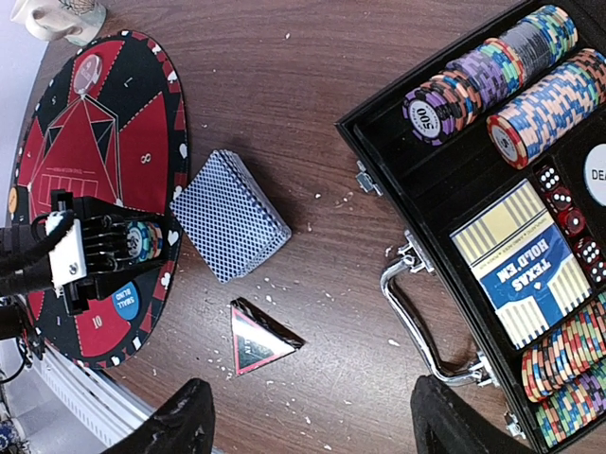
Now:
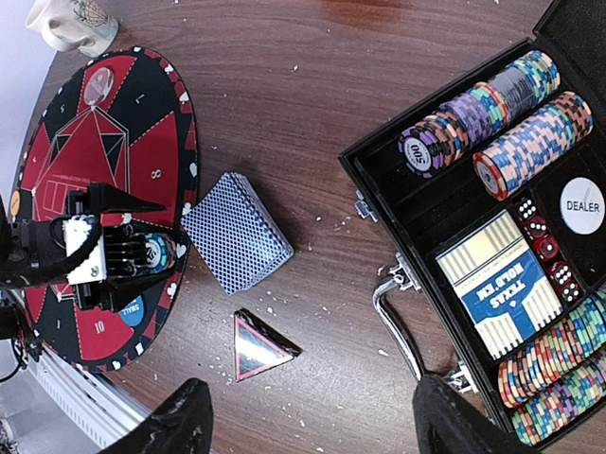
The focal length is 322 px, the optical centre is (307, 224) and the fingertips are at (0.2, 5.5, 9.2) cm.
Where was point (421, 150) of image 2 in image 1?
[429, 114]
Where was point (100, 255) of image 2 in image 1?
[78, 251]
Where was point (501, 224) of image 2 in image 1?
[522, 195]
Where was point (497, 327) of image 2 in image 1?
[520, 313]
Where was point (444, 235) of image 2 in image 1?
[458, 209]
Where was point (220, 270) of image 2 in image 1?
[212, 257]
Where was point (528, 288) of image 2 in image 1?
[554, 267]
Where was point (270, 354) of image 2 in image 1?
[270, 346]
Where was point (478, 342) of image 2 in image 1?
[499, 330]
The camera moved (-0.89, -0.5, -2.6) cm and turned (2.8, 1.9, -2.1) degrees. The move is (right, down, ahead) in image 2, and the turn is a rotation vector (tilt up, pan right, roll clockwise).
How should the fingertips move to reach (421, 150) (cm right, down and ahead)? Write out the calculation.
Same point in image 1: (429, 114)
Lens distortion: too large to triangulate
Estimated depth ≈ 21.8 cm
Right of the camera ≈ 8.2 cm
Down from the camera ≈ -5.3 cm
From the fingertips = (right, down, depth) − fingertips = (8.2, -5.3, 21.8) − (0.2, 5.5, 9.2) = (8.0, -10.8, 12.6) cm
Is that point where the fingertips would close? no
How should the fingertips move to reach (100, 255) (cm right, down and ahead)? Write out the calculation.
Same point in image 1: (78, 251)
Lens distortion: too large to triangulate
Estimated depth ≈ 18.7 cm
Right of the camera ≈ -14.0 cm
Down from the camera ≈ 2.1 cm
From the fingertips = (right, down, depth) − fingertips = (-14.0, 2.1, 18.7) − (0.2, 5.5, 9.2) = (-14.2, -3.4, 9.5) cm
Is that point where the fingertips would close? no
